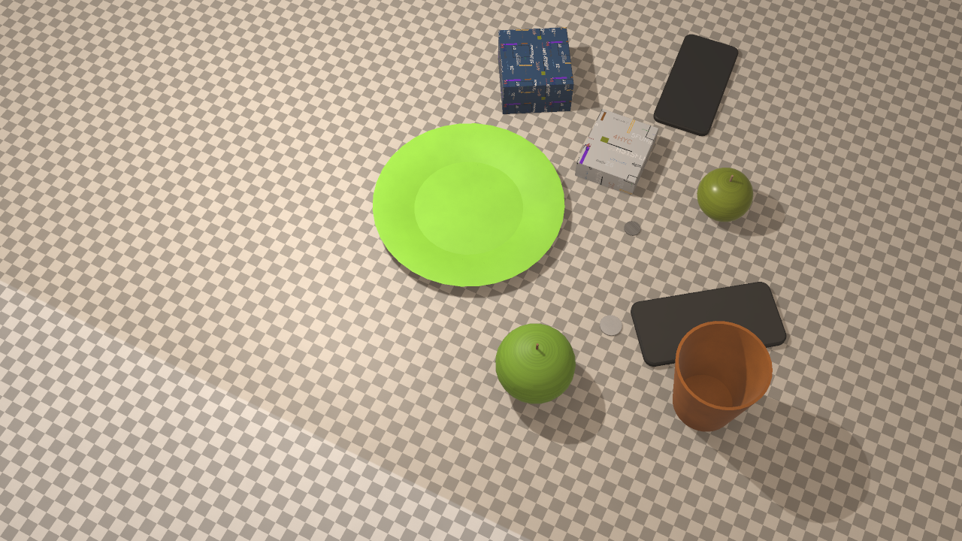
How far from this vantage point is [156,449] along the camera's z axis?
1.024m

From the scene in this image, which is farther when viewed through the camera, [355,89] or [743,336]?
[355,89]

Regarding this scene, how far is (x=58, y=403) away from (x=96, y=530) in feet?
0.481

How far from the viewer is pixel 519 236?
1.133 meters

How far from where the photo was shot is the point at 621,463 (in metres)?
1.015

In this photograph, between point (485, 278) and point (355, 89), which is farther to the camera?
point (355, 89)

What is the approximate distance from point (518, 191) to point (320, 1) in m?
0.389

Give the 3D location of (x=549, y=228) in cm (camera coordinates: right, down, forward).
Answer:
(7.7, -4.7, 112.8)

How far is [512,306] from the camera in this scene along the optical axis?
109.9cm

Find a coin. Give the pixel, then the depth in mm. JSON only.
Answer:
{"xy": [610, 325], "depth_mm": 1085}

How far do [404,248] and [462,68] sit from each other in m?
0.272

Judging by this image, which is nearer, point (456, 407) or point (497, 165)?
point (456, 407)

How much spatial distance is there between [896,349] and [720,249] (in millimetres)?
214

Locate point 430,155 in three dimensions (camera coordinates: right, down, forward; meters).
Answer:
(-0.060, -0.136, 1.181)

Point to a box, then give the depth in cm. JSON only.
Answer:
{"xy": [535, 71], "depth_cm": 118.5}

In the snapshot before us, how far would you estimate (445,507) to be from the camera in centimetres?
99.5

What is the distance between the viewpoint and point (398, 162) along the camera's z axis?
117.1 cm

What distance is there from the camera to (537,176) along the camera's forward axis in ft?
3.820

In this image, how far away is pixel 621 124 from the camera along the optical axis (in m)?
1.178
